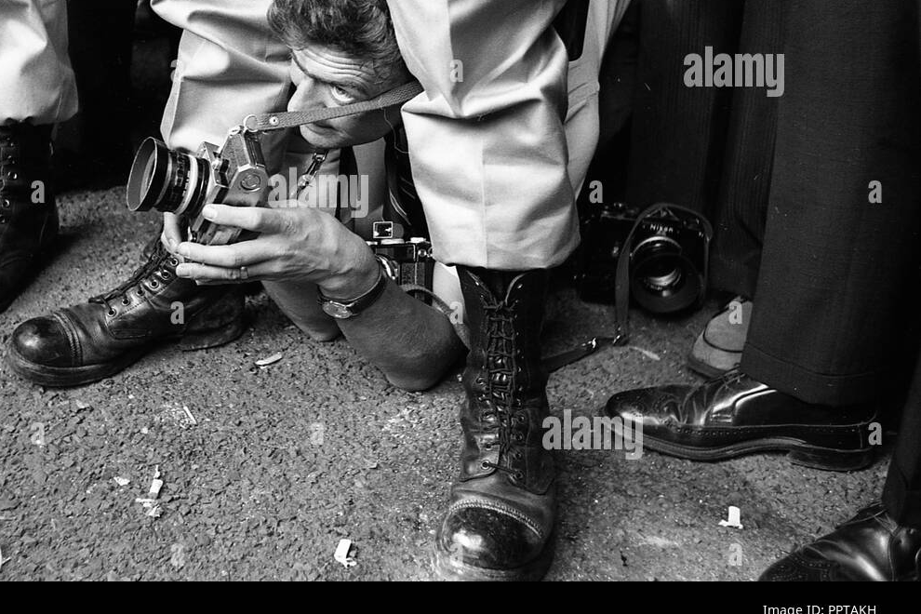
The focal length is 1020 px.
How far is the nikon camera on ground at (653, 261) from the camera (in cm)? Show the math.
Endpoints: (576, 263), (708, 262)
Real span ≈ 23.7 cm
Apparent span = √((708 - 576)² + (263 - 262)²) = 132 px
Distance = focal length · real span / apparent span = 1020 · 23.7 / 132 = 183.1 cm
